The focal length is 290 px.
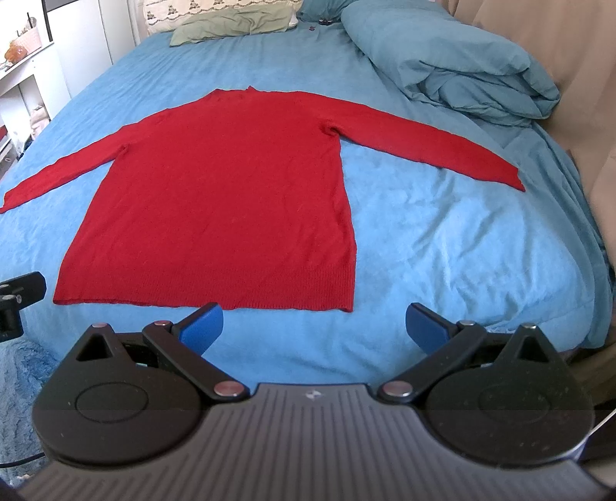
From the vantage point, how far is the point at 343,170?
48.1 cm

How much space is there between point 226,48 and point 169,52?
340 mm

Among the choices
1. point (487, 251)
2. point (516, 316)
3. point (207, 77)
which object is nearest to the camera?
point (516, 316)

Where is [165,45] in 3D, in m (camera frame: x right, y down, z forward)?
(-0.840, -1.125, 1.162)

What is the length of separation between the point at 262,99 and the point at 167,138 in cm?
25.1

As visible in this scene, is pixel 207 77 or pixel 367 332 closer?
pixel 367 332

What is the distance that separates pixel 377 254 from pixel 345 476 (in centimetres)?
35.5

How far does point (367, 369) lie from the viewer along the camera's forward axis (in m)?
0.279

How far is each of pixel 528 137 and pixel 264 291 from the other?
0.797m

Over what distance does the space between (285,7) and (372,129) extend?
1.310 metres

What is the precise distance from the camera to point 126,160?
1.629 ft

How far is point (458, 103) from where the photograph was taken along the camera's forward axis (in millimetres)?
577

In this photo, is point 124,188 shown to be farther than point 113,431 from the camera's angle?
Yes

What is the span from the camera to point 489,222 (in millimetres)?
417

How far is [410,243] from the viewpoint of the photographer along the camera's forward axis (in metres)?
0.393

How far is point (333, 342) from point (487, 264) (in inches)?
10.02

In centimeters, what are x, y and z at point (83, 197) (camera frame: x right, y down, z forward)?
(-46.8, -9.4, 43.6)

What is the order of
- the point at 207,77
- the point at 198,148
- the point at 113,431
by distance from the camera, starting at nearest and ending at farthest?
1. the point at 113,431
2. the point at 198,148
3. the point at 207,77

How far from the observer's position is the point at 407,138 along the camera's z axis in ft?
1.699

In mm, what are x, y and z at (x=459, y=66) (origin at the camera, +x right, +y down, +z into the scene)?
(363, -438, 534)

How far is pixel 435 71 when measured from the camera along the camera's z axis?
558 millimetres

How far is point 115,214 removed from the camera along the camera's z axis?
0.403 metres

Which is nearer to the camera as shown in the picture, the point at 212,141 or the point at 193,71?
the point at 212,141
